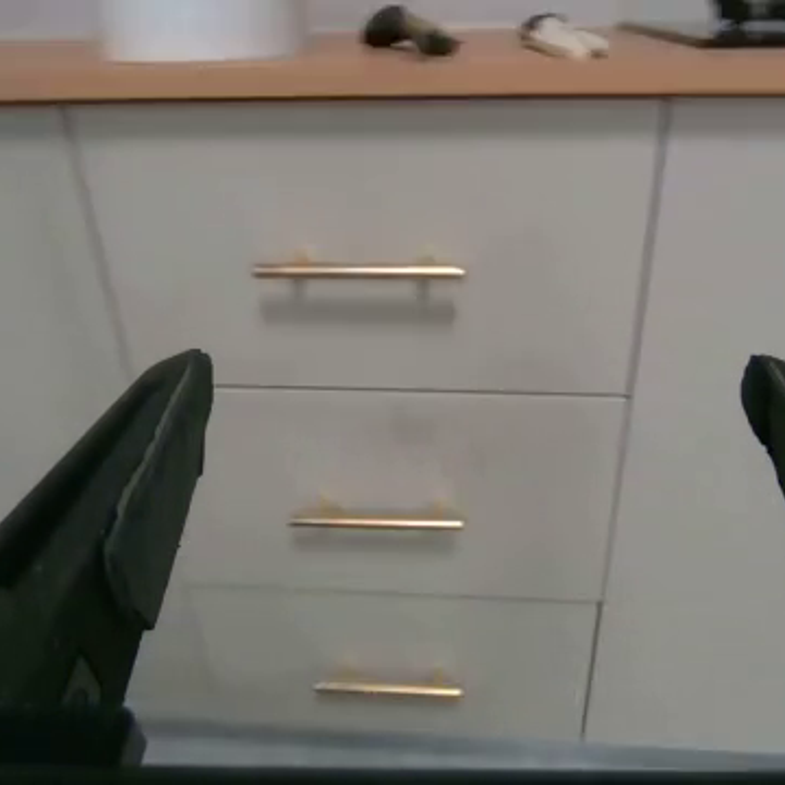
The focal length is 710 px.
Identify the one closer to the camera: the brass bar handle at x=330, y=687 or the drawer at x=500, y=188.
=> the drawer
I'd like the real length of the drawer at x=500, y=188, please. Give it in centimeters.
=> 38.0 centimeters
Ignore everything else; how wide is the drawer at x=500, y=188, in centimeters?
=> 20.7 centimeters
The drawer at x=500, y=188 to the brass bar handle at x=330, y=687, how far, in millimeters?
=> 561 millimeters
